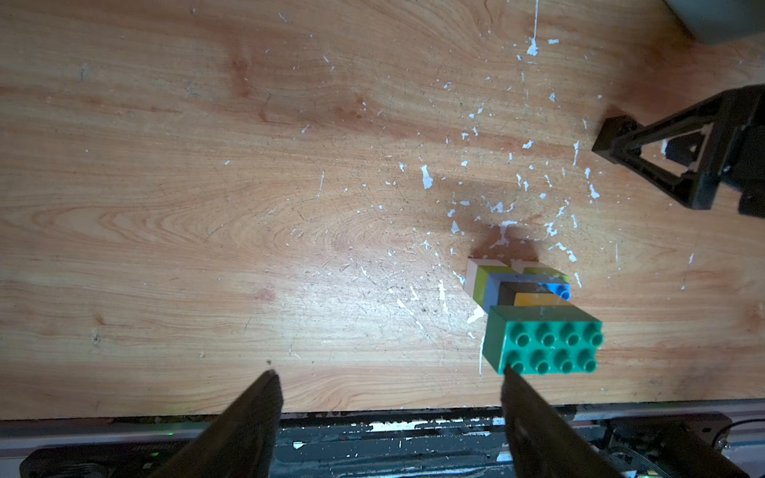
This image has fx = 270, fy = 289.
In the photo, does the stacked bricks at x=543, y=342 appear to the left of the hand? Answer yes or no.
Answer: No.
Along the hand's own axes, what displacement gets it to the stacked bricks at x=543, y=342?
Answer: Right by 8.6 cm / down by 3.1 cm / forward by 4.5 cm.
